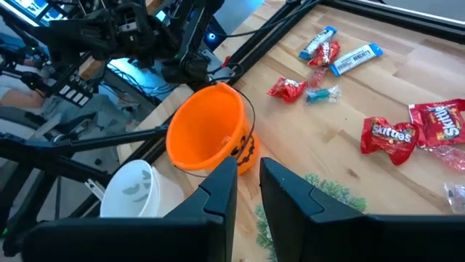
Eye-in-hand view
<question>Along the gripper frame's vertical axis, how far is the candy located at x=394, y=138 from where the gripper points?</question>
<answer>3.1 inches down</answer>
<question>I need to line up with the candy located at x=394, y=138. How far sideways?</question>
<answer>9.1 inches to the right</answer>
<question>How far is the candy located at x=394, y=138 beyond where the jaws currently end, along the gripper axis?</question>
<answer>around 8.8 inches</answer>
